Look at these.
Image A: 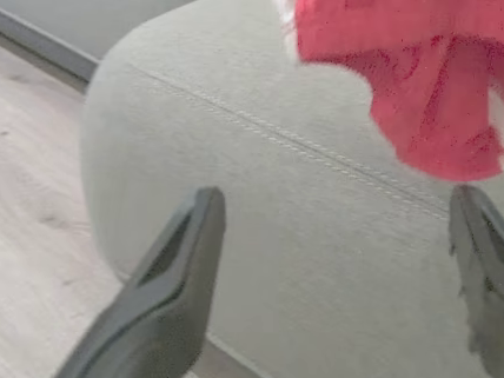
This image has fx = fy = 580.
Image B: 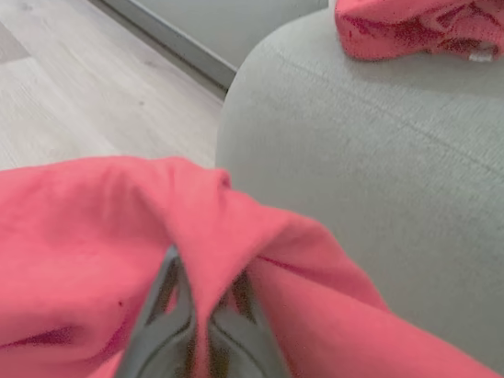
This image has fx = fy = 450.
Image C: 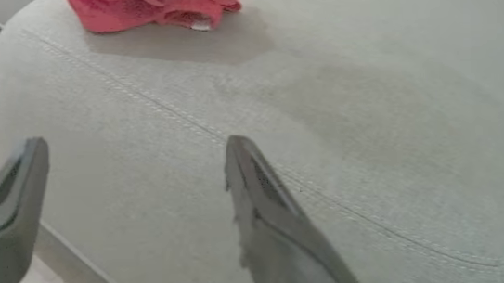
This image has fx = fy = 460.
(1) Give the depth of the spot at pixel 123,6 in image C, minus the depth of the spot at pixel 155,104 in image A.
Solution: -68 millimeters.
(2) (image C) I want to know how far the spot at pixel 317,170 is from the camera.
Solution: 369 millimeters.
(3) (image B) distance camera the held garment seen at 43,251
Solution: 117 millimeters.
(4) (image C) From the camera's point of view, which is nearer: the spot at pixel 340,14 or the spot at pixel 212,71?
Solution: The spot at pixel 212,71.
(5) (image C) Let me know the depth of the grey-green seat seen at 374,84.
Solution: 440 millimeters.
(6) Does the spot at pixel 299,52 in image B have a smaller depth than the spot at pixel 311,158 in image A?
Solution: No.
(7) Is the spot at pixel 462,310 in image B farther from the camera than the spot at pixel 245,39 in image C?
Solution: No.
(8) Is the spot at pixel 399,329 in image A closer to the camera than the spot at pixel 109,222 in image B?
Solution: No.
